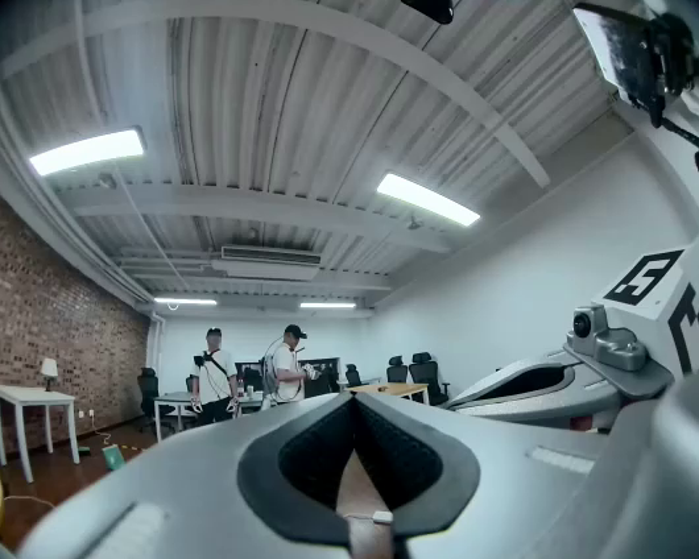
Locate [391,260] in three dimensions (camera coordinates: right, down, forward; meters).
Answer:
(0.809, -0.380, 3.841)

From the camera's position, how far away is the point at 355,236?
9.907 feet

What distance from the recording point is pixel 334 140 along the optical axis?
1.611 m

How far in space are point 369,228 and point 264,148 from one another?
1438mm

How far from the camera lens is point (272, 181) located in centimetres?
192.7

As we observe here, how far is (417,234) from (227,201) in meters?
2.420

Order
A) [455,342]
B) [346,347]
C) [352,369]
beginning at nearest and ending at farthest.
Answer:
[455,342] → [352,369] → [346,347]

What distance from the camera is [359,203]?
238.8 centimetres

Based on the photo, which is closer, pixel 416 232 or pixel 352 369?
pixel 416 232

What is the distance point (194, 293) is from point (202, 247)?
205.3cm

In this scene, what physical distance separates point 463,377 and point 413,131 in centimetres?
332.2

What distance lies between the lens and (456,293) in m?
2.990

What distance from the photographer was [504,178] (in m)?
1.963

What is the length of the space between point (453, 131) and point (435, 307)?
2.740 m

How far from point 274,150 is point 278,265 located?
1.623 m

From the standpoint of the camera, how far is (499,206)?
88.78 inches

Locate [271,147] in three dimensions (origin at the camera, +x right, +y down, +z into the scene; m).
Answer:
(-0.698, -1.201, 1.565)

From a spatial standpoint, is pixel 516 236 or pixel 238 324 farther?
pixel 238 324

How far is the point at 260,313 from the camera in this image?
421.2 centimetres

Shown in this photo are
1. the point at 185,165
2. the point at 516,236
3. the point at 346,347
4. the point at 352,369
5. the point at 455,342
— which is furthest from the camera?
the point at 346,347

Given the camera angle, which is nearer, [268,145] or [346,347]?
[268,145]

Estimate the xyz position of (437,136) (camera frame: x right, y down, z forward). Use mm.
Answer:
(809, -1356, 1578)

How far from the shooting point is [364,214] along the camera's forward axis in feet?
8.093
